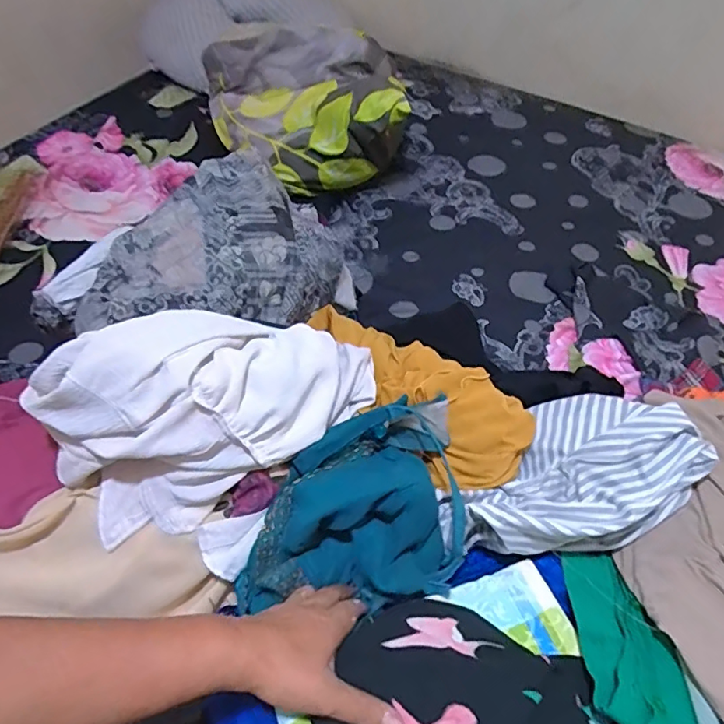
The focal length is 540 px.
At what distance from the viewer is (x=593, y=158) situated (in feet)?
3.626

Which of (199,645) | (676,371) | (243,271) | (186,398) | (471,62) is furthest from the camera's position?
(471,62)

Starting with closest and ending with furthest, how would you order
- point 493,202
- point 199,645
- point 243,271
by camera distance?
point 199,645 < point 243,271 < point 493,202

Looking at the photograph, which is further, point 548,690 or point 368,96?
point 368,96

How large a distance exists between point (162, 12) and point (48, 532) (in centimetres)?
113.0

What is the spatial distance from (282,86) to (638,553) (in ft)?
3.277

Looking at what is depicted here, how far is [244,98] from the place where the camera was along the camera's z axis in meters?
1.054

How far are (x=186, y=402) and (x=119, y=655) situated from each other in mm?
219

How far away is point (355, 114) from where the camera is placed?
886mm

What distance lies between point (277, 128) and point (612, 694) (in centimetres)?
95.9

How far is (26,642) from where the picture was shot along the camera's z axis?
1.004 feet

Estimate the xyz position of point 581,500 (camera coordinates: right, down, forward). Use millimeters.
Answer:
(207, 131, 511)

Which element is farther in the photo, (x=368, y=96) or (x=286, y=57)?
(x=286, y=57)

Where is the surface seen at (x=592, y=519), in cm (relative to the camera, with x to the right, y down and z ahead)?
(20.5, 14.1, 48.3)

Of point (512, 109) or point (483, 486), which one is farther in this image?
point (512, 109)

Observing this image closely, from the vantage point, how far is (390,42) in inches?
52.28

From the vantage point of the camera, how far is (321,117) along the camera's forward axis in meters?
0.940

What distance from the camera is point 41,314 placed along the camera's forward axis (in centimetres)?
66.2

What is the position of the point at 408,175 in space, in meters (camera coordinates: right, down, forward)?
(0.091, -0.366, 1.066)

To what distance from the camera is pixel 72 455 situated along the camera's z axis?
1.792ft

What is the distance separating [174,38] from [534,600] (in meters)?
1.373

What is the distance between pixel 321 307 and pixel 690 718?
0.552 metres

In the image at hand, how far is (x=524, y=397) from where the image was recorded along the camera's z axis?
0.600m
